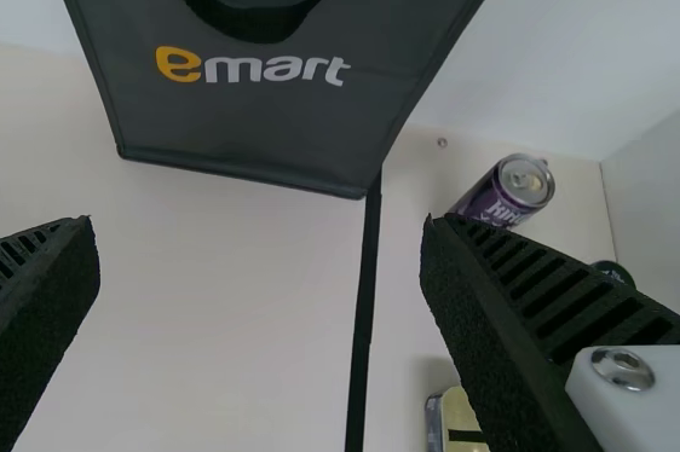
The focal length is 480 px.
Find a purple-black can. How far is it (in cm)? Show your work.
Position in the image: (517, 186)
Endpoints: (485, 174), (527, 218)
Size in the image = √((527 - 485)² + (218 - 174)²) = 61 px
Real size ≈ 5.4 cm
Depth = focal length × real size / size in the image = 480 × 5.4 / 61 = 42.5 cm
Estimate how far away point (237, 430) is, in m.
0.439
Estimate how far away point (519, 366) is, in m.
0.068
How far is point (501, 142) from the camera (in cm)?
63.6
